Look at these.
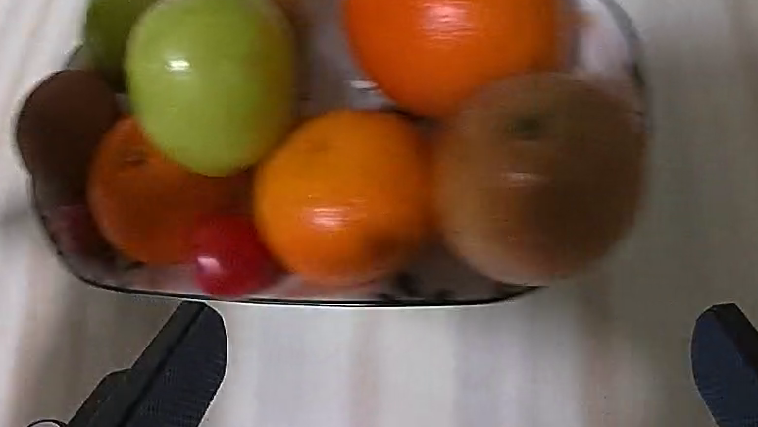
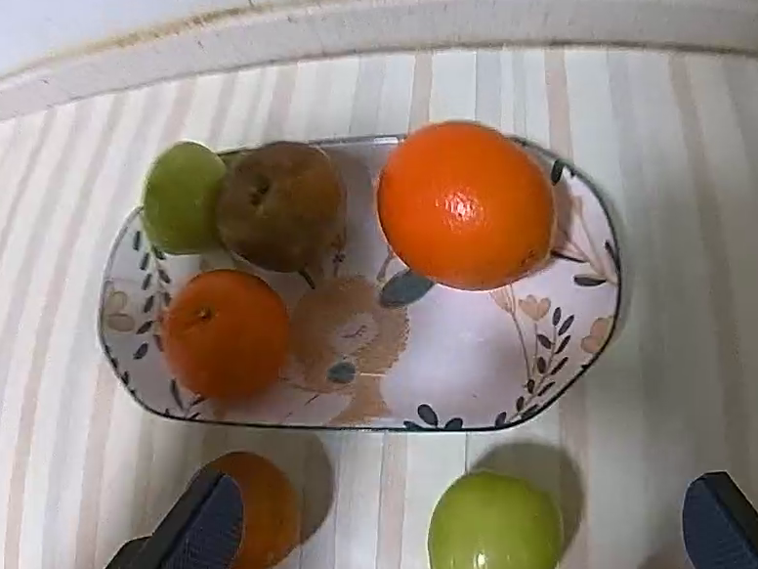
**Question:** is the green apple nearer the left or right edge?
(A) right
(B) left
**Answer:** (A) right

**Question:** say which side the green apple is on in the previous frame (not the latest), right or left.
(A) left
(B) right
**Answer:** (A) left

